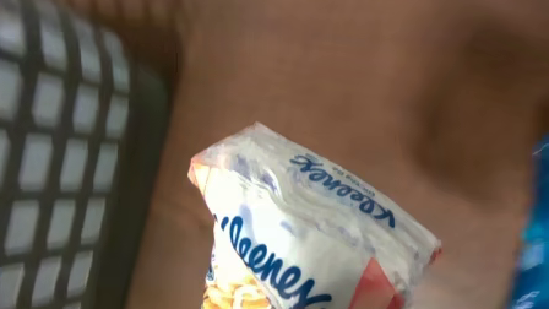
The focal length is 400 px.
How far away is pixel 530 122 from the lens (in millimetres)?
185

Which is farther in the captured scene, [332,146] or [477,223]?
[332,146]

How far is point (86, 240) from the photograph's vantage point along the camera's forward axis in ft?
0.881

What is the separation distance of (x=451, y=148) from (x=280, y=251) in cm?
15.9

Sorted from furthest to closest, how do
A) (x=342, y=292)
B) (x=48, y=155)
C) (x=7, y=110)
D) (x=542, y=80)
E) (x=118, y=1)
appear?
(x=118, y=1) → (x=48, y=155) → (x=7, y=110) → (x=542, y=80) → (x=342, y=292)

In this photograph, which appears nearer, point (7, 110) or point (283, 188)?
point (283, 188)

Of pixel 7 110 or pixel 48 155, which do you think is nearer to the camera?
pixel 7 110

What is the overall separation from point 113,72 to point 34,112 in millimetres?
55

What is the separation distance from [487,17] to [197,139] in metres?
0.202

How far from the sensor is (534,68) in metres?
0.186

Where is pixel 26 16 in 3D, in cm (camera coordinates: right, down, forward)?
(-12.2, -6.8, 21.4)

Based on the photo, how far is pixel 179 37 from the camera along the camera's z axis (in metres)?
0.317

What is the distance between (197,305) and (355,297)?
23.6 centimetres

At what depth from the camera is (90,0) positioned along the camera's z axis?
38.1 centimetres

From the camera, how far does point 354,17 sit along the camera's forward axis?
24.1 cm

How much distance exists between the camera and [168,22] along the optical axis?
12.81 inches

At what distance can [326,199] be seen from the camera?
0.266 feet

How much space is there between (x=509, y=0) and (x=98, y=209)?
27.2 centimetres

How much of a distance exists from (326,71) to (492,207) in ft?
0.408

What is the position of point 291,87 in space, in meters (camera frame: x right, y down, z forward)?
(0.011, -0.043, 0.260)

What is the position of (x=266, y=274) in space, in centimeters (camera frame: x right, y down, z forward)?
(-0.1, 2.3, 7.7)

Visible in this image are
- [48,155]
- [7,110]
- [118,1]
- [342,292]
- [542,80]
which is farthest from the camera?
[118,1]

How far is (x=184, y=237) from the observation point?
0.295 meters
